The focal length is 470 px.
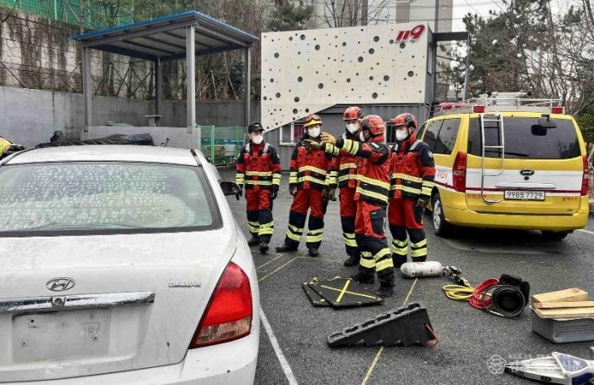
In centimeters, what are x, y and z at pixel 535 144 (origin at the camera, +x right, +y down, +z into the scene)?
(318, -64, 631)

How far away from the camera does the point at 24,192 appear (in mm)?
2662

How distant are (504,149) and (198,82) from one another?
64.0 feet

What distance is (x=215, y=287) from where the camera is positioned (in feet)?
6.77

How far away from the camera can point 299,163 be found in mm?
6270

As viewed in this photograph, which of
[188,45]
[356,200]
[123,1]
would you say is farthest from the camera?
[123,1]

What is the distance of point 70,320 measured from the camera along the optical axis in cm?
190

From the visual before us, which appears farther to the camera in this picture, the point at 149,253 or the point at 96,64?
the point at 96,64

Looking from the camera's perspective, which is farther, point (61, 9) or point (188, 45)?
point (61, 9)

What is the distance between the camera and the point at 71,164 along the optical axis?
2910mm

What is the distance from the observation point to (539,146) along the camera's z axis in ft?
20.7

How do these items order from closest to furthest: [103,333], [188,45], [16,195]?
[103,333] → [16,195] → [188,45]

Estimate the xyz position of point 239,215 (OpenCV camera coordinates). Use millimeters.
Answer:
(-1096, 447, 9039)

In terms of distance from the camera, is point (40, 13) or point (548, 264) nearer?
point (548, 264)

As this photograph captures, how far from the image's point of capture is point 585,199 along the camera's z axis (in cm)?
639

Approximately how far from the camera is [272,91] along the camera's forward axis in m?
17.3

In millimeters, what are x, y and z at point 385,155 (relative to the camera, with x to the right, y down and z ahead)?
(887, -369, 4723)

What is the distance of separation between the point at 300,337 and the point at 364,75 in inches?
547

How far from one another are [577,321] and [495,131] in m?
3.31

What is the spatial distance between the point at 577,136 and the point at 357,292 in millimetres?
3958

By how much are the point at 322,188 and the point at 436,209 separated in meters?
2.35

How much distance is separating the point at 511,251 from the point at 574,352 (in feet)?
10.7

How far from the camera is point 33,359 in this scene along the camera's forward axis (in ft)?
6.12
